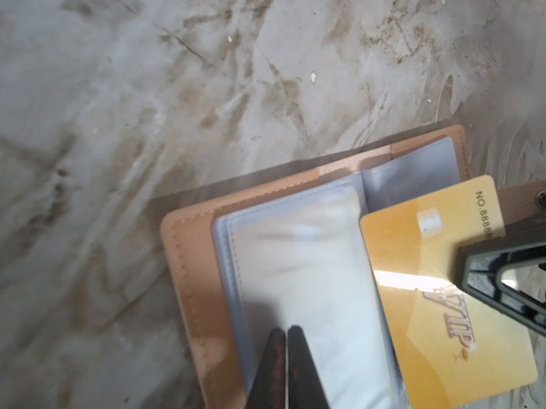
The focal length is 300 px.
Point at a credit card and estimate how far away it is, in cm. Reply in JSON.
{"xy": [435, 312], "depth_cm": 11.9}
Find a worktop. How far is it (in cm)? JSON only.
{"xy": [50, 106], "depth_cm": 7.9}
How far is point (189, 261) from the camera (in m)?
0.090
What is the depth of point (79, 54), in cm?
8.3
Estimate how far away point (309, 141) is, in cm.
12.0
